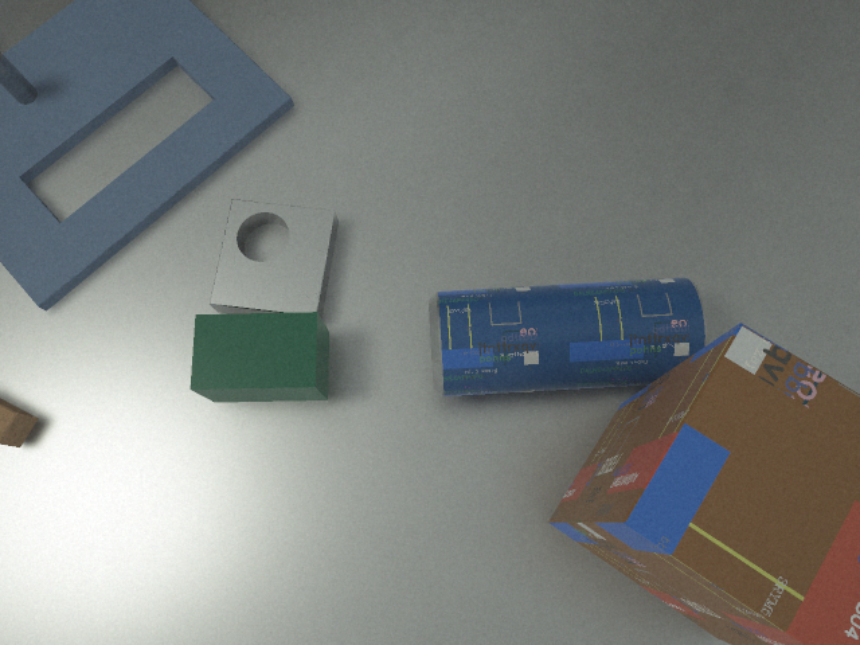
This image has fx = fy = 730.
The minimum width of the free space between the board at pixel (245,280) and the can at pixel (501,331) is 6 centimetres.
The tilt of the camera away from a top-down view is 15 deg.
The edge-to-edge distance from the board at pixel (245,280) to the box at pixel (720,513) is 16 centimetres.
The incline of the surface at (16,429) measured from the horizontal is 89 deg.
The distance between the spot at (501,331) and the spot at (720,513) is 15 centimetres.
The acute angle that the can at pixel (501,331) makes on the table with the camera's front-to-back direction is 89 deg.
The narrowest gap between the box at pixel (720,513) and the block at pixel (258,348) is 13 centimetres.
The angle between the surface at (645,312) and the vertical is 83 deg.
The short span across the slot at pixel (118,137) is 4 centimetres.
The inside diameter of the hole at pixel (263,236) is 3 centimetres.
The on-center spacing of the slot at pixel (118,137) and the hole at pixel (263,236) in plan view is 11 centimetres.
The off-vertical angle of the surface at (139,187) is 90 deg.
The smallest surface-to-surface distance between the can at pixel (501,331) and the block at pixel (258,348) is 6 centimetres.
